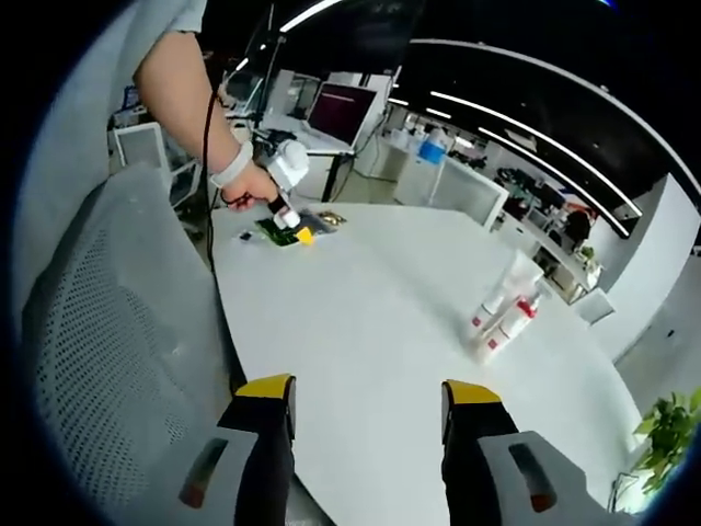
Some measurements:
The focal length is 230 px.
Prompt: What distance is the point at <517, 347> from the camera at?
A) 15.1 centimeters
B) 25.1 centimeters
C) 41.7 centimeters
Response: C) 41.7 centimeters

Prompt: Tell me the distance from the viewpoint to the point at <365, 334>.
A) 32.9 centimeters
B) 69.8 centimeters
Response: A) 32.9 centimeters

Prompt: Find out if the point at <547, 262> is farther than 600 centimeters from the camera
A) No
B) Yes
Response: A) No

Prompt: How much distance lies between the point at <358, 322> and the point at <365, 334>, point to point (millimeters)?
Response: 23 millimeters.

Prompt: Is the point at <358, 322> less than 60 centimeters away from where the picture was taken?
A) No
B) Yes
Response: B) Yes

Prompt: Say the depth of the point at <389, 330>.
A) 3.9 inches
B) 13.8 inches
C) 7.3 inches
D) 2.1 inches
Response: B) 13.8 inches

